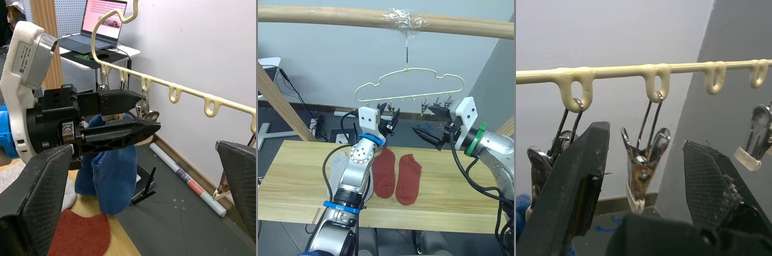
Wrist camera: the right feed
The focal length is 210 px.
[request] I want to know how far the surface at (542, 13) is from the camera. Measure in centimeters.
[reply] 55.3
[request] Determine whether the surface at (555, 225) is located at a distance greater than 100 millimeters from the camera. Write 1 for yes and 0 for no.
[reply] 0
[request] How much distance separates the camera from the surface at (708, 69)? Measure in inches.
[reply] 6.0
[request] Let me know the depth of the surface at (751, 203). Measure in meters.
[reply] 0.067
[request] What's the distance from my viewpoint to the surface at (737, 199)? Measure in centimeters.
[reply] 6.6
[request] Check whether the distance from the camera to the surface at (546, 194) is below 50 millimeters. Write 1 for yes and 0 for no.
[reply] 0
